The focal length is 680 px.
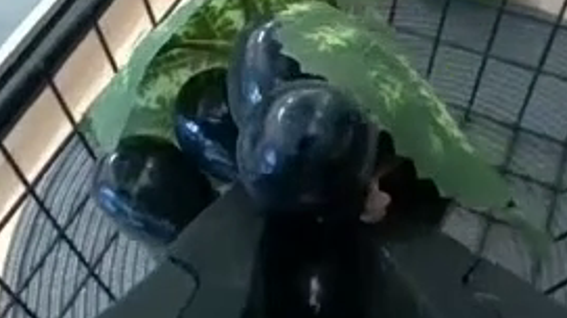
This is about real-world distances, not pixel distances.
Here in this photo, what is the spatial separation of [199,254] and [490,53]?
337 millimetres

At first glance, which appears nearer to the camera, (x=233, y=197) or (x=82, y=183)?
(x=233, y=197)

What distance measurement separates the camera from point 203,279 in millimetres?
70

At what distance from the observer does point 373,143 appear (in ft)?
0.29

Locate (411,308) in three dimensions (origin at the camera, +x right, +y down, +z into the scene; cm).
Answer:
(1.3, 1.5, 7.2)

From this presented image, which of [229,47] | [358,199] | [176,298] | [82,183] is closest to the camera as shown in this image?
[176,298]

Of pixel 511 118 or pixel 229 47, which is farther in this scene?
pixel 511 118

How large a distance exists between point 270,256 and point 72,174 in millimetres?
280

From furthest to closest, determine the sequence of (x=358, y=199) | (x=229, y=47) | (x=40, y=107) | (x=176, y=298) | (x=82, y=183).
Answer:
(x=40, y=107) > (x=82, y=183) > (x=229, y=47) > (x=358, y=199) > (x=176, y=298)

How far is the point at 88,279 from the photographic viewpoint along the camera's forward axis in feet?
1.02

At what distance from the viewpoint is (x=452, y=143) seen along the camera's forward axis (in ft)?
0.35

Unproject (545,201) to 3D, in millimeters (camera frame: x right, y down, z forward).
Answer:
(123, 19, 330)

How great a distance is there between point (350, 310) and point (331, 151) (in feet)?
0.07

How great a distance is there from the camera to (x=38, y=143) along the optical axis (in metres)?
0.36

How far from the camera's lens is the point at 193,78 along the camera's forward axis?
121 mm

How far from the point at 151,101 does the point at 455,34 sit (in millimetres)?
299

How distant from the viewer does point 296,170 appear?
8.2 centimetres

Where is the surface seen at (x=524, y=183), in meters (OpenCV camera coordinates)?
(0.116, 0.011, 0.335)

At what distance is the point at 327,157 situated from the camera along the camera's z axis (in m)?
0.08

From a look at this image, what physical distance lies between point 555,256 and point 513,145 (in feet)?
0.20

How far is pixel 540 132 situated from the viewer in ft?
1.15

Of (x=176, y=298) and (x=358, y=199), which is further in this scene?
(x=358, y=199)
